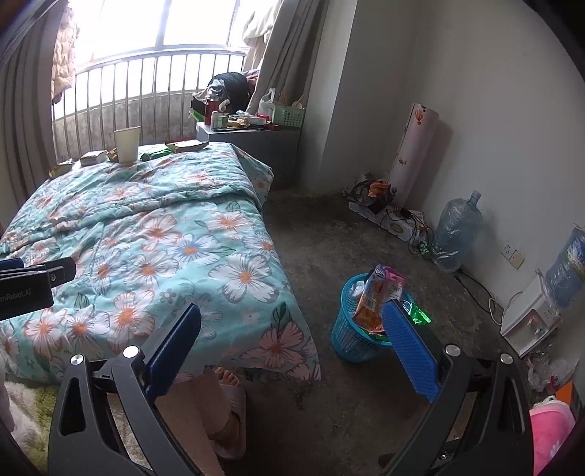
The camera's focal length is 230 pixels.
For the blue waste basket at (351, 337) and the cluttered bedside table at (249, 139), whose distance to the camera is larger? cluttered bedside table
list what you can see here I can see a bed with a floral cover, curtains, a cluttered cabinet, a blue bin with wrappers in it, clear plastic water jugs, cables and someone's bare foot.
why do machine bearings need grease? Grease cuts friction and wear between the moving parts and helps keep out dirt and moisture.
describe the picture A gripper's dark jaws frame a view of a room with a covered bed by a bright window on the left and assorted household items along the wall on the right.
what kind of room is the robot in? It looks like a lived-in bedroom with a bare grey floor and a railed window.
